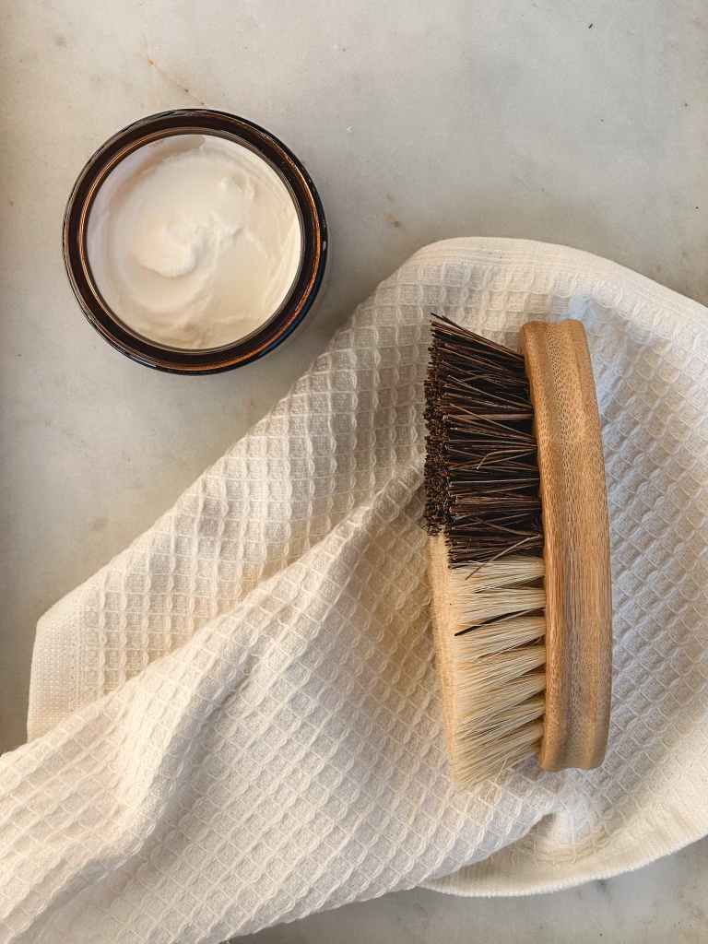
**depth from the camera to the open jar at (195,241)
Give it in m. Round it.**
0.39 m.

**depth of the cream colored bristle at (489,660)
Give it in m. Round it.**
0.36 m.

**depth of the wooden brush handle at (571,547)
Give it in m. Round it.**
0.34 m.

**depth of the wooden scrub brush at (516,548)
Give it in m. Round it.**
0.36 m.

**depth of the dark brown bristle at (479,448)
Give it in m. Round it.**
0.36 m.

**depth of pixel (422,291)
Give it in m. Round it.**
0.41 m.

